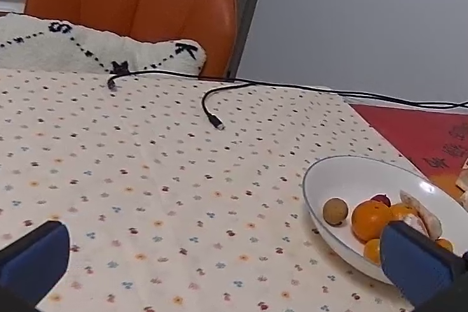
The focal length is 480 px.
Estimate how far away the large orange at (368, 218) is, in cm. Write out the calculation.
Real span ≈ 4.1 cm
Endpoints: (356, 237), (380, 202)
Span in the image = sqrt((380 - 356)^2 + (237 - 202)^2) = 42 px
Distance from the camera = focal length * real span / span in the image = 480 * 4.1 / 42 = 46.9 cm
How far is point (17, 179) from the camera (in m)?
0.396
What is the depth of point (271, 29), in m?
1.912
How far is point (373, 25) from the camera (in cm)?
138.9
